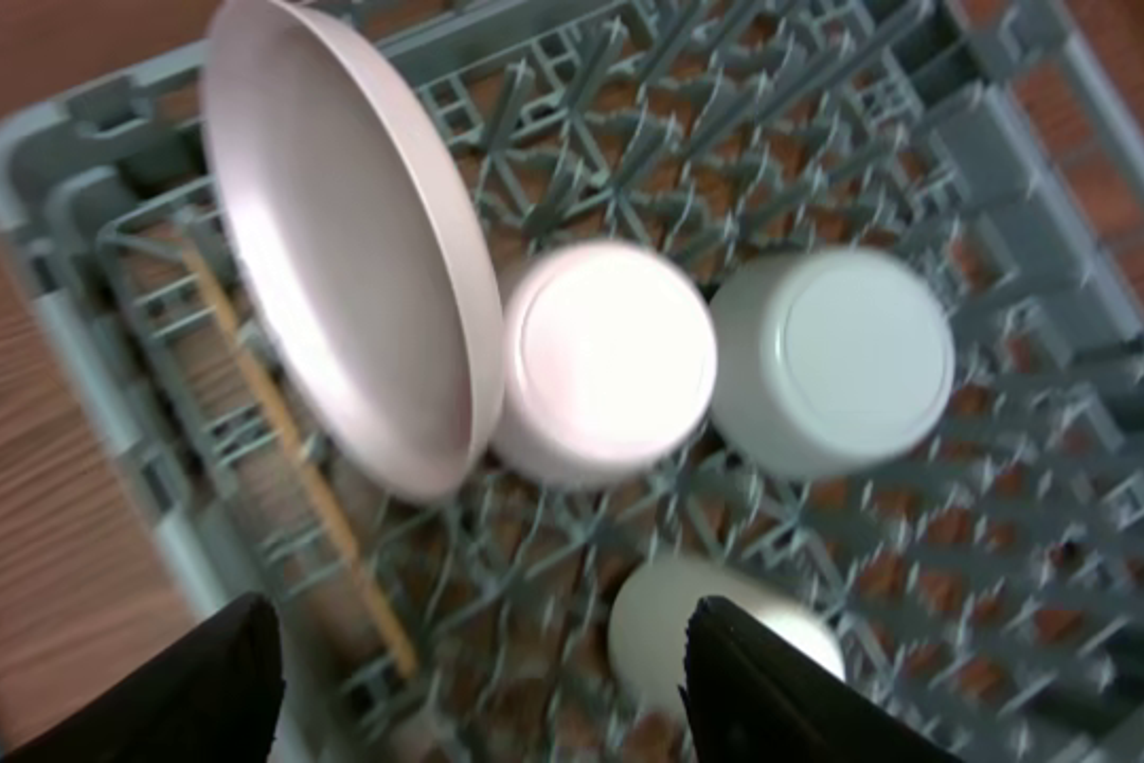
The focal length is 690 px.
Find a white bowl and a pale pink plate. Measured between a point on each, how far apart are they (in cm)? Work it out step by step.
White bowl: at (833, 363), depth ≈ 30.5 cm
Pale pink plate: at (348, 253), depth ≈ 27.5 cm
Gap in the image plane ≈ 21.5 cm
Depth gap = 30.5 − 27.5 = 3.0 cm
Straight-line distance = √(gap in the image plane² + depth gap²) = √(21.5² + 3.0²) = 21.7 cm
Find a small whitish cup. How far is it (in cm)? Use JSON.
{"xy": [670, 611], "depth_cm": 29.6}
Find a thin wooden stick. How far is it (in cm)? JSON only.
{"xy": [320, 494], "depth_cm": 35.0}
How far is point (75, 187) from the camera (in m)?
0.30
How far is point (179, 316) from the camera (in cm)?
34.9
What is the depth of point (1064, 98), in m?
0.39
